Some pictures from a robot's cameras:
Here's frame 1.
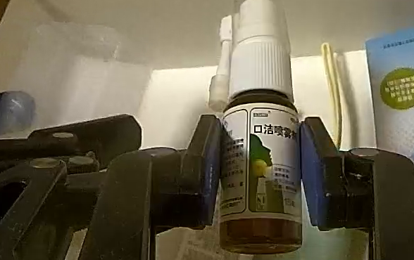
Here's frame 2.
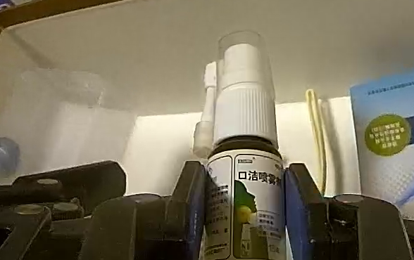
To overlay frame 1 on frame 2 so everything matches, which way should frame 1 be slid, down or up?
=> down
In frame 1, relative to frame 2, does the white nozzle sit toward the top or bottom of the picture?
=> top
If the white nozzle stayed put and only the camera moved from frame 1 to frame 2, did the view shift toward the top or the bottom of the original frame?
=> the top
